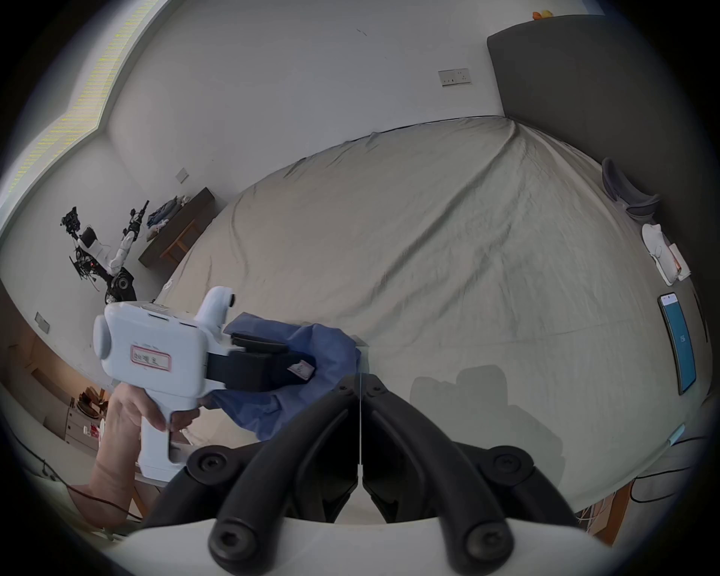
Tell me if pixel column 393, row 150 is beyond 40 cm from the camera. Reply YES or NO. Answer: YES
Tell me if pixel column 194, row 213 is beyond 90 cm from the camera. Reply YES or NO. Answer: YES
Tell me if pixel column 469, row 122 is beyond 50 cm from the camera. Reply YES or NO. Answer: YES
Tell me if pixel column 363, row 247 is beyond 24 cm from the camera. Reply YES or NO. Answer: YES
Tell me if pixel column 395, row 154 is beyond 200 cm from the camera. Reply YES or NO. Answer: NO
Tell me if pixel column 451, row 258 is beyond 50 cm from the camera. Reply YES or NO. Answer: NO
